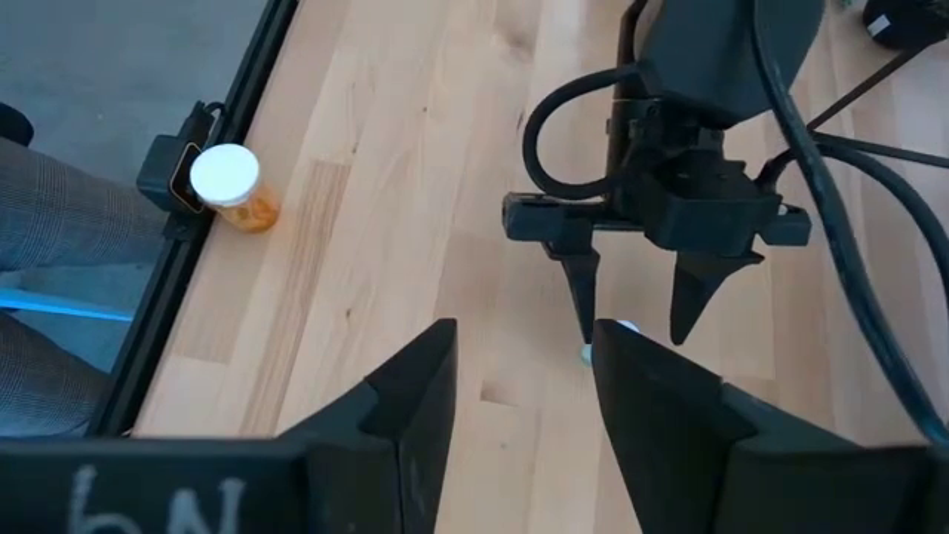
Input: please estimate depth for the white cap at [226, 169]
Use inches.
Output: 13.1
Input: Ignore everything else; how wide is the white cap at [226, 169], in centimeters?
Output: 4.6
